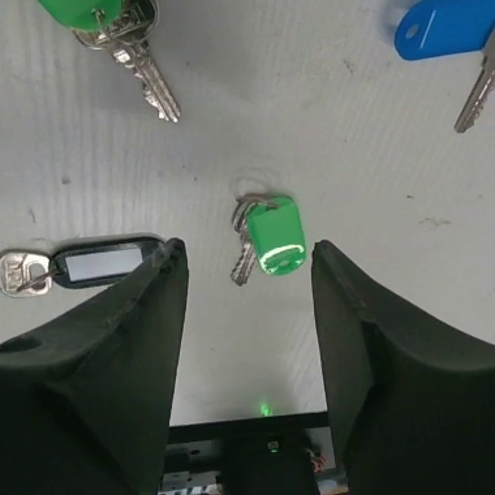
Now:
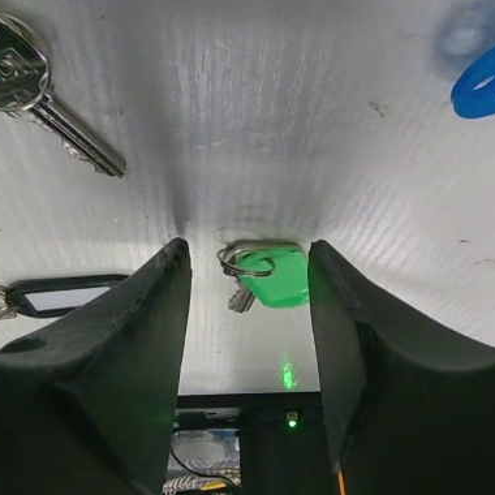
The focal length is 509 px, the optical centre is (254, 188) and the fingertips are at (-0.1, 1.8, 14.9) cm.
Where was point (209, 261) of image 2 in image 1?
[222, 219]
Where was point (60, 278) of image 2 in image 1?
[99, 241]
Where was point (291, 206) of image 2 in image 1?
[290, 156]
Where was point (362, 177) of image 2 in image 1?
[338, 129]
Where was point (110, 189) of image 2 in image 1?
[163, 136]
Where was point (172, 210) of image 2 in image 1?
[203, 160]
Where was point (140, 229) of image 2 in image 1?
[175, 181]
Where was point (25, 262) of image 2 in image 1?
[75, 221]
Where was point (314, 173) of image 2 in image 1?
[307, 125]
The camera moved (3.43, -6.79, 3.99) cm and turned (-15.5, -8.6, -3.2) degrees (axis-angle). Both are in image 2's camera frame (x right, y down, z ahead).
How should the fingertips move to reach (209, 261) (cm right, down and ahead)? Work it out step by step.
In image 1: (222, 219)
Lens distortion: small
Corrected for the turn = (222, 219) rotated by (15.5, 8.6, 3.2) degrees = (301, 80)
Parallax in y = 80 − 261 = -181 px
Pixels from centre = 80 − 188 = -108 px
Depth = (focal length × move down − pixels from centre × move ahead) / parallax = (509 × (-6.79) − (-108) × 3.99) / (-181) = (-3456.11 − (-430.92)) / (-181) = -3025.19 / (-181) = 16.7 cm
Right of the camera = (x − centre x) × depth / focal length = (209 − 254) × 16.7 / 509 = -1.5 cm
Down from the camera = (y − centre y) × depth / focal length = (261 − 188) × 16.7 / 509 = 2.4 cm
Offset = (right, down, depth) − fingertips = (-1.5, 2.4, 16.7) − (-0.1, 1.8, 14.9) = (-1.4, 0.6, 1.8) cm
Is that point where the fingertips would close? maybe
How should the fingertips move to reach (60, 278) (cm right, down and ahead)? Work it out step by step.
In image 1: (99, 241)
Lens distortion: small
Corrected for the turn = (99, 241) rotated by (15.5, 8.6, 3.2) degrees = (180, 96)
Parallax in y = 96 − 278 = -182 px
Pixels from centre = 96 − 188 = -92 px
Depth = (focal length × move down − pixels from centre × move ahead) / parallax = (509 × (-6.79) − (-92) × 3.99) / (-182) = (-3456.11 − (-367.08)) / (-182) = -3089.03 / (-182) = 17.0 cm
Right of the camera = (x − centre x) × depth / focal length = (60 − 254) × 17.0 / 509 = -6.5 cm
Down from the camera = (y − centre y) × depth / focal length = (278 − 188) × 17.0 / 509 = 3.0 cm
Offset = (right, down, depth) − fingertips = (-6.5, 3.0, 17.0) − (-0.1, 1.8, 14.9) = (-6.4, 1.2, 2.1) cm
Is that point where the fingertips would close? no
